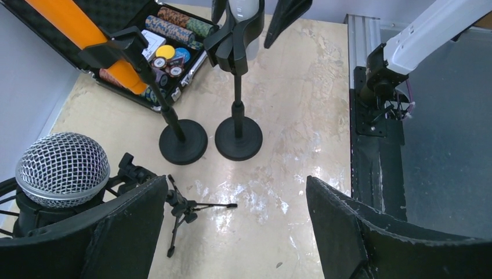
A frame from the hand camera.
Operator: Would a rule saying the gripper must be to the left of the microphone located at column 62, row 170, in the camera's view, be satisfied?
Robot: no
Operator: Does the right half of the photo contain less or more of the microphone than the left half?
Robot: less
